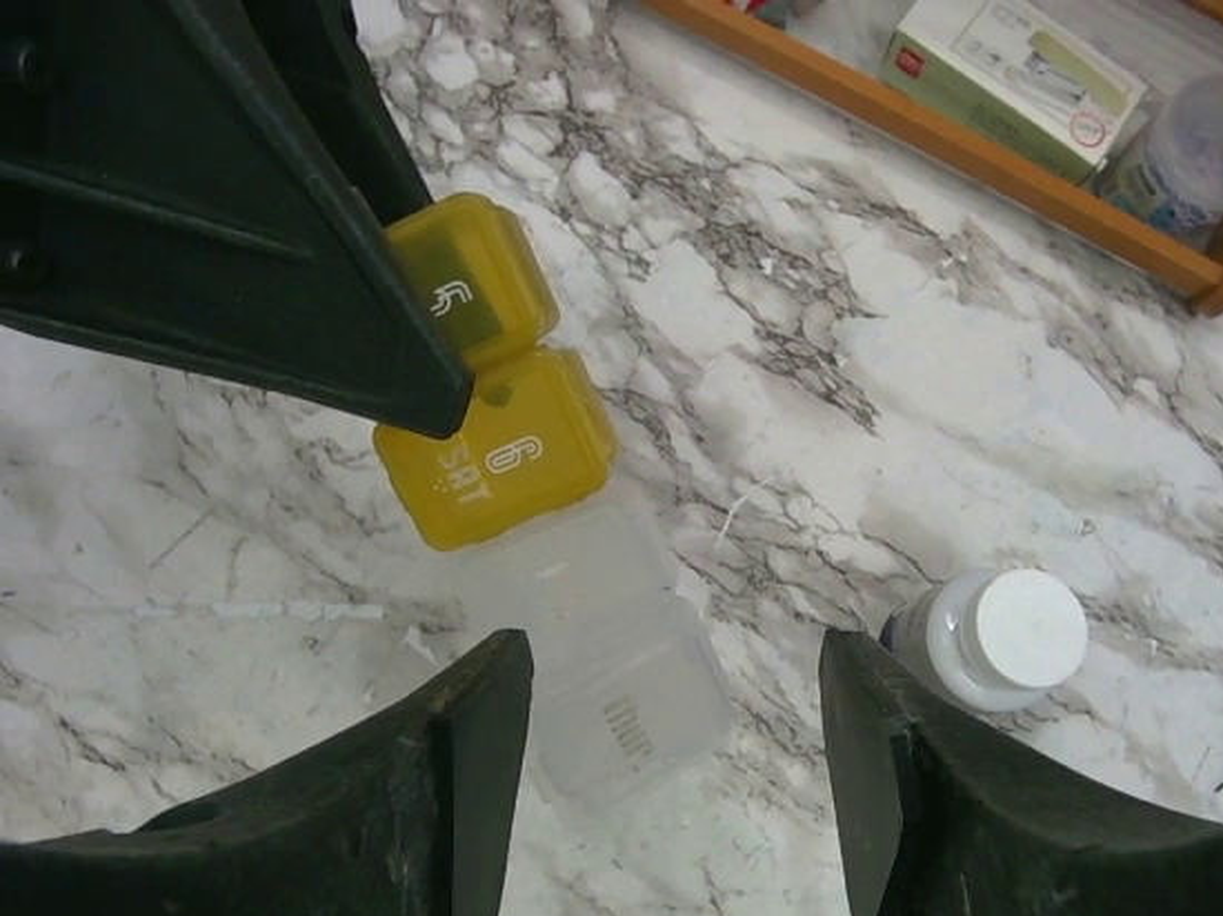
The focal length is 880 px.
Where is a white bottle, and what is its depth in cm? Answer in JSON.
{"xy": [990, 639], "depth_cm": 27.5}
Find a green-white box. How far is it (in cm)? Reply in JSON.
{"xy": [990, 65], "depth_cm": 39.2}
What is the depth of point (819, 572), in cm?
36.4
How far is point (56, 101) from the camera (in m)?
0.136
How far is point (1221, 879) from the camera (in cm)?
4.2
